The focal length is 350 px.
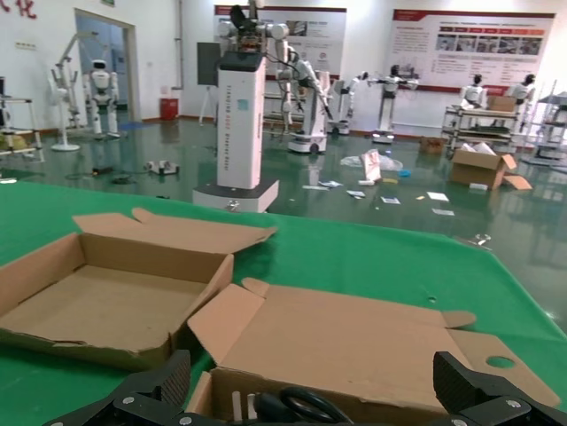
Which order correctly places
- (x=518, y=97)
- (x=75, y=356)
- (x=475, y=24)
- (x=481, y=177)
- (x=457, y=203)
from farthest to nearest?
1. (x=475, y=24)
2. (x=518, y=97)
3. (x=481, y=177)
4. (x=457, y=203)
5. (x=75, y=356)

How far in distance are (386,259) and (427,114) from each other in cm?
638.0

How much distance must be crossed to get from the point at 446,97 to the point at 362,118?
1.478 meters

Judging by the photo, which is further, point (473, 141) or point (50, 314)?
point (473, 141)

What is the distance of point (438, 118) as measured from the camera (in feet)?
20.374

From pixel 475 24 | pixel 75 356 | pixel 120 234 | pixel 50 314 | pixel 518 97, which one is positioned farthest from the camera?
pixel 475 24

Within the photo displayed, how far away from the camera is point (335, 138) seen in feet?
21.456

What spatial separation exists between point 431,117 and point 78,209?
6.519 m

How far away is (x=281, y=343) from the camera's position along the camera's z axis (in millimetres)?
340

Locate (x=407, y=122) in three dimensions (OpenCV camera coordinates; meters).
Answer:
(2.228, -1.687, 6.336)

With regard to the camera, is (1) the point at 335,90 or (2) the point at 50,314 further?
(1) the point at 335,90

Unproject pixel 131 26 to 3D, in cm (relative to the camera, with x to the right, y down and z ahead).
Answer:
(-281.7, -345.5, 628.9)

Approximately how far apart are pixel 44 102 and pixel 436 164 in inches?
239.35

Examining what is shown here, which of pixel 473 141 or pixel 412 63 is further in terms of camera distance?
pixel 412 63

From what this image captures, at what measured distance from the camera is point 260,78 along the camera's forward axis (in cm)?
244.2

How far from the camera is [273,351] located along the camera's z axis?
325 mm

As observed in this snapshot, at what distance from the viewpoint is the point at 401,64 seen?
609.9 cm

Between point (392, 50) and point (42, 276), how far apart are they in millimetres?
6723

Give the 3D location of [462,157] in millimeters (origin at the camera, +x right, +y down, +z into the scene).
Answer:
(2198, -713, 4273)

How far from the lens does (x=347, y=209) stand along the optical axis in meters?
3.169

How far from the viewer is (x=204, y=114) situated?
7.344 meters

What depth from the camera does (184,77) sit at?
23.670ft

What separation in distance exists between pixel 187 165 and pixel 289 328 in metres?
4.458
